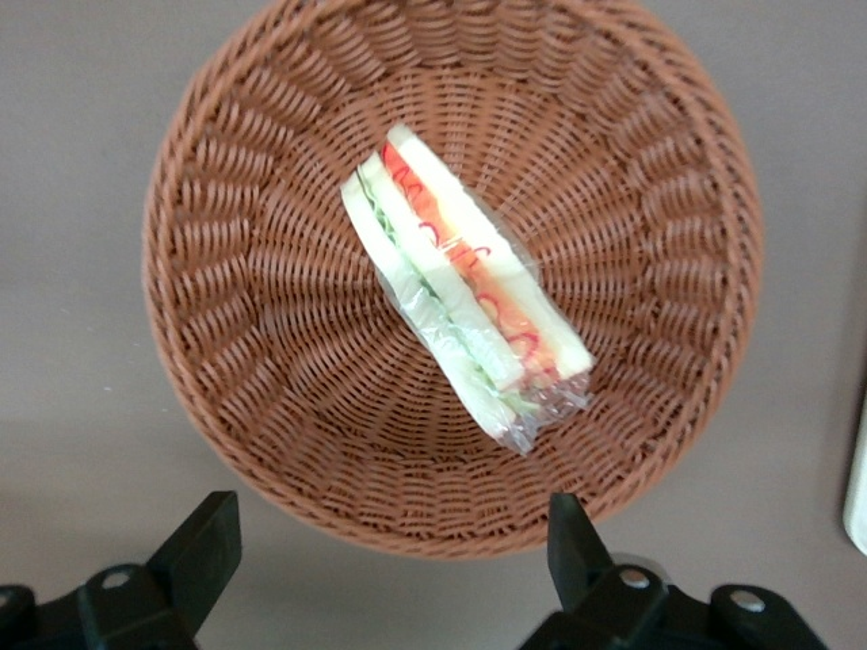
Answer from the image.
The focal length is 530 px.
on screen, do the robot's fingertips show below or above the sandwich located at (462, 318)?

Below

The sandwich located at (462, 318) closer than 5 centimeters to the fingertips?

No

